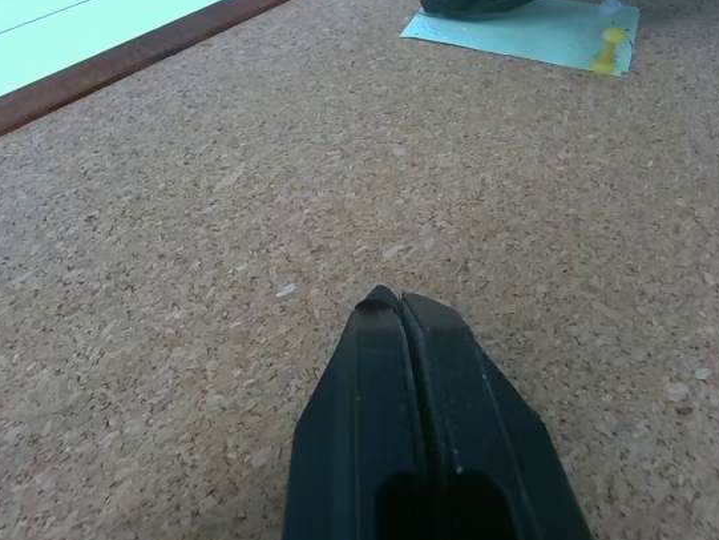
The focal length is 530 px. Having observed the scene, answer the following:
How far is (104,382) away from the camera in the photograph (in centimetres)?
10.3

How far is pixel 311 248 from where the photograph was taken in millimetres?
124

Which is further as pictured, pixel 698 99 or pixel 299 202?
pixel 698 99

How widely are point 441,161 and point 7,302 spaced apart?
0.365ft

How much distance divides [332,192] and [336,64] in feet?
0.212

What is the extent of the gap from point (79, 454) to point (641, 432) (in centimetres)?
10.1

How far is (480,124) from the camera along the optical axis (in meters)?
0.152

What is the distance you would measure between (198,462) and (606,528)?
6.9 centimetres

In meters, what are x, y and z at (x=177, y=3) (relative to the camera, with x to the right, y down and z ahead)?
(-0.086, -0.126, 0.244)

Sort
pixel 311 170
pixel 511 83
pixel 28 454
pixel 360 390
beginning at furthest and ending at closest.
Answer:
1. pixel 511 83
2. pixel 311 170
3. pixel 28 454
4. pixel 360 390

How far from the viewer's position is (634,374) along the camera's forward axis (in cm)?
10.0

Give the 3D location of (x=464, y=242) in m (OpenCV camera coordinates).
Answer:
(0.025, -0.006, 0.123)

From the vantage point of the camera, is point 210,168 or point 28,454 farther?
point 210,168

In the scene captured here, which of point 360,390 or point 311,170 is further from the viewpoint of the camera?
point 311,170

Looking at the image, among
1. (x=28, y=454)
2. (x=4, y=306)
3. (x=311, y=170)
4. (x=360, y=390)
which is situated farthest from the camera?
(x=311, y=170)

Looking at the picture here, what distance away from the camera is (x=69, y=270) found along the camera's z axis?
0.401 ft

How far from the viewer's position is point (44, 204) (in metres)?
0.138

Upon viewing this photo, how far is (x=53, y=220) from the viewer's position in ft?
0.438

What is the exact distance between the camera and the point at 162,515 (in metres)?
0.087

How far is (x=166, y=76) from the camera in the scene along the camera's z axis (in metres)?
0.177

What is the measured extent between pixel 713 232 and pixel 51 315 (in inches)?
5.98

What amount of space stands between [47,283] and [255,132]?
6.9 centimetres

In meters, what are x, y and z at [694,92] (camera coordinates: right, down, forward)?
(0.102, -0.054, 0.158)
